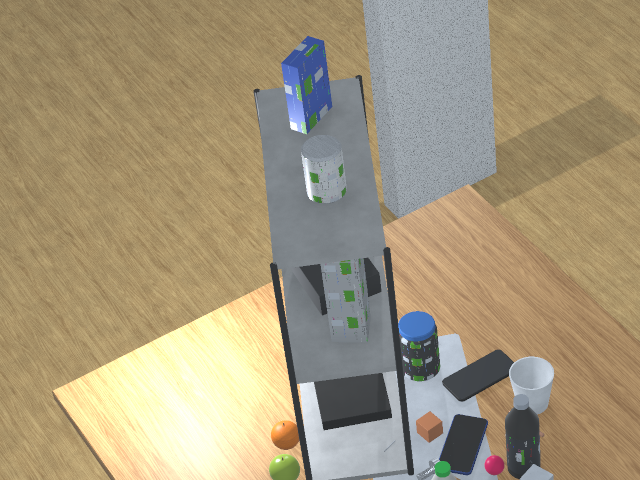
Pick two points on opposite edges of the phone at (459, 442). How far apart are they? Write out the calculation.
Physical size ≈ 7.0 cm
Endpoints: (446, 438), (479, 449)
Size in pixels = √((479 - 446)² + (449 - 438)²) = 35 px
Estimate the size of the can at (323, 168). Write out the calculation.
Physical size ≈ 12.7 cm
Endpoints: (319, 135), (328, 203)
Size in pixels = √((328 - 319)² + (203 - 135)²) = 69 px
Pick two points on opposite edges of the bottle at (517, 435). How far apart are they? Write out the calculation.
Physical size ≈ 6.4 cm
Endpoints: (506, 436), (539, 435)
Size in pixels = √((539 - 506)² + (436 - 435)²) = 33 px
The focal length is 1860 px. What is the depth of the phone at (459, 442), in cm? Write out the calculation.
Distance from the camera = focal length · physical size / size in pixels = 1860 · 7.0 / 35 = 372.0 cm
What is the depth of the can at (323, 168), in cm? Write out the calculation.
Distance from the camera = focal length · physical size / size in pixels = 1860 · 12.7 / 69 = 342.3 cm
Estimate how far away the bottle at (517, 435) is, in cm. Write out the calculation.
Distance from the camera = focal length · physical size / size in pixels = 1860 · 6.4 / 33 = 360.7 cm
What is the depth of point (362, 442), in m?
3.779
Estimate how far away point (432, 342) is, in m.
3.832
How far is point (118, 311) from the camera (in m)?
5.132
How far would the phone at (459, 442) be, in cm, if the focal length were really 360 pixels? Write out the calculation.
Distance from the camera = focal length · physical size / size in pixels = 360 · 7.0 / 35 = 72.0 cm
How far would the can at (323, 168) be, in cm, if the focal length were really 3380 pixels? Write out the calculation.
Distance from the camera = focal length · physical size / size in pixels = 3380 · 12.7 / 69 = 622.1 cm
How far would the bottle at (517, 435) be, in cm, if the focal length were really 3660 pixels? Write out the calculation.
Distance from the camera = focal length · physical size / size in pixels = 3660 · 6.4 / 33 = 709.8 cm
